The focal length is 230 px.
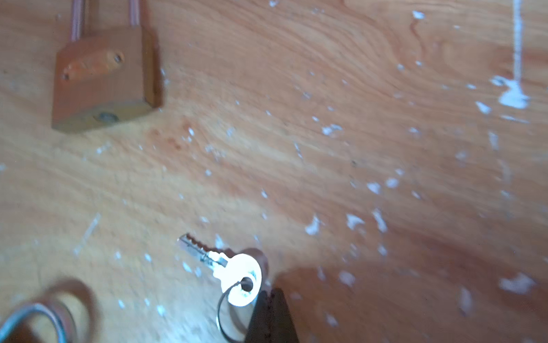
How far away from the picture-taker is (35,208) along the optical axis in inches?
4.99

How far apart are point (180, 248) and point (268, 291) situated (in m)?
0.05

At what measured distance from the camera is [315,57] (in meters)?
0.12

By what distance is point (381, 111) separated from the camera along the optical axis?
4.52 inches

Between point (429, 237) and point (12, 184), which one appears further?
point (12, 184)

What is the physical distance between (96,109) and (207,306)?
0.353 feet

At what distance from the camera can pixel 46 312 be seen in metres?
0.10

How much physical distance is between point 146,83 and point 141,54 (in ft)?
0.05

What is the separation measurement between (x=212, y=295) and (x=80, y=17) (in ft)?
0.59

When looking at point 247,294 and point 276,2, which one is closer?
point 247,294

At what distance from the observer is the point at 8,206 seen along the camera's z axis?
5.08 inches

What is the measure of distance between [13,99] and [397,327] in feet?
0.81

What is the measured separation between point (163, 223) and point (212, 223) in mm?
26

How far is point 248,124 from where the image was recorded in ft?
0.40

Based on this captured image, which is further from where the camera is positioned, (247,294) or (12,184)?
(12,184)

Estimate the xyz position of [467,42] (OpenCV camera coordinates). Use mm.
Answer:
(97, -61, 117)

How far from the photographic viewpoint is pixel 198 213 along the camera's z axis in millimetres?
115

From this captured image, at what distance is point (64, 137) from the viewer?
135 millimetres

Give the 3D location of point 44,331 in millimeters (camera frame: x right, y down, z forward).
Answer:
(-111, 73, 111)

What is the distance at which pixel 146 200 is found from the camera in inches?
4.71

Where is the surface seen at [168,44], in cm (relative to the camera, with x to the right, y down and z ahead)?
(-6.5, -7.2, 13.9)
